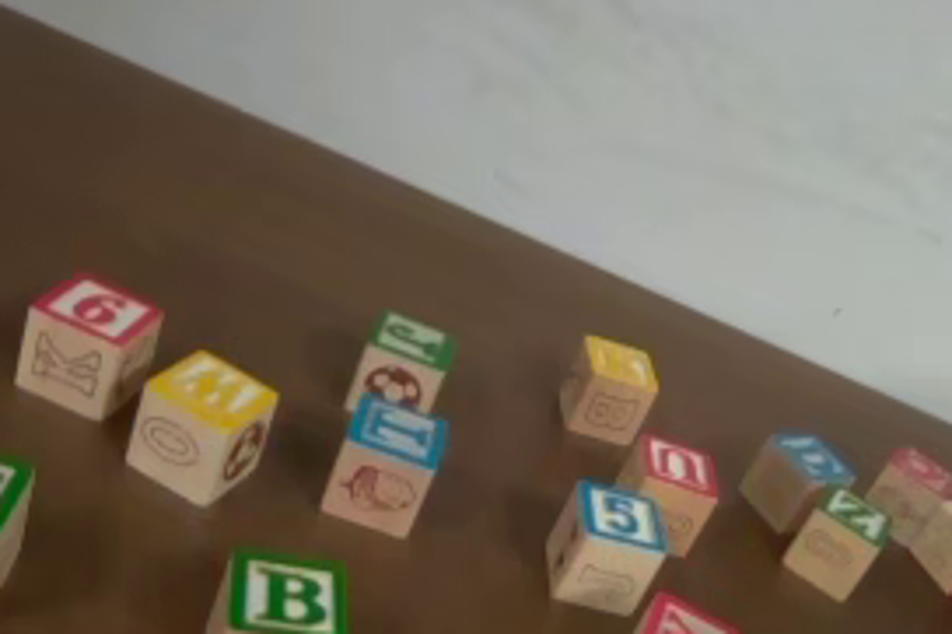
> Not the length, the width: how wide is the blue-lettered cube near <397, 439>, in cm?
About 2.9 cm.
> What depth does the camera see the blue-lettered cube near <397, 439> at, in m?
About 0.363 m.
